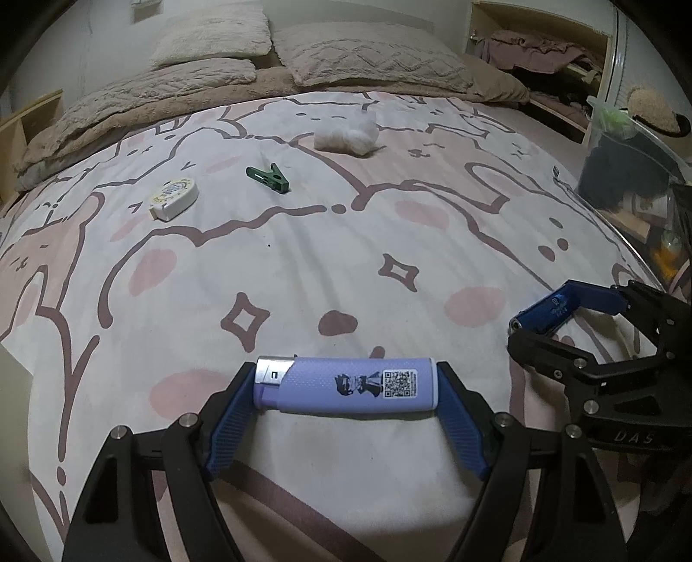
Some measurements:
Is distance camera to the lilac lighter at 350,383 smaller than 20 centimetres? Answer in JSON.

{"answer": true}

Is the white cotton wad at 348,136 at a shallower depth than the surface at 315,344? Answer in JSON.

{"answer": false}

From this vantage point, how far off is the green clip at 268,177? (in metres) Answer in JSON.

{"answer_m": 0.221}

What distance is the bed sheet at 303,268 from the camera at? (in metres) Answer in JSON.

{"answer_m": 0.159}

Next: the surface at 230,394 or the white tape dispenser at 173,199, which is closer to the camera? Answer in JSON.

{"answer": "surface at 230,394"}

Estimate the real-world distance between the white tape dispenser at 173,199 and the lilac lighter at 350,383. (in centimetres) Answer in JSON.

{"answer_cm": 21.9}

